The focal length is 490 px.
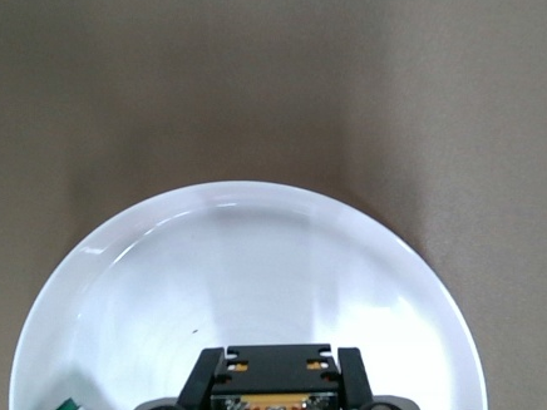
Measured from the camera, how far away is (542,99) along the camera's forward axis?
0.18m

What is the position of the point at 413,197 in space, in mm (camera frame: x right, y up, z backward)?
(56, 3, -191)

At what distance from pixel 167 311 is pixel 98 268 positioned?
0.03 metres

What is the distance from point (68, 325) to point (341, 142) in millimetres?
134

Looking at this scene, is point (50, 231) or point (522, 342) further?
point (50, 231)

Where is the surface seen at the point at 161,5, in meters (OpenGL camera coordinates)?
(-0.045, 0.080, -0.197)

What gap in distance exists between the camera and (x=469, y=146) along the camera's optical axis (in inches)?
7.33

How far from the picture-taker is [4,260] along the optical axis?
21.4 centimetres

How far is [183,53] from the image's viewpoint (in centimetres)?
19.7

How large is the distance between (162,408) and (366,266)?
3.75 inches

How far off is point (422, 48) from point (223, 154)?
8.9 centimetres

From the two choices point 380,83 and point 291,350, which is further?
point 380,83

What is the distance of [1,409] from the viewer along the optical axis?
22.1cm

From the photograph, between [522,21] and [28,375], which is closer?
[522,21]

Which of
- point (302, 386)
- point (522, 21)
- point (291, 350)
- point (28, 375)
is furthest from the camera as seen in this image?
point (28, 375)

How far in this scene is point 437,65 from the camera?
0.607 ft

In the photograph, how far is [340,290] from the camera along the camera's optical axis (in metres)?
0.19

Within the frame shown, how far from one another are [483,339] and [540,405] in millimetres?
37

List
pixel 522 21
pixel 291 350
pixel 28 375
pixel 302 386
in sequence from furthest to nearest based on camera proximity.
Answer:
pixel 28 375 → pixel 522 21 → pixel 291 350 → pixel 302 386

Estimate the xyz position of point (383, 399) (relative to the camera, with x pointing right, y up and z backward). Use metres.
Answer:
(0.032, -0.057, -0.141)

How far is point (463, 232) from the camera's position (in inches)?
7.45

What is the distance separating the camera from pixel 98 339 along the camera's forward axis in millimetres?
207
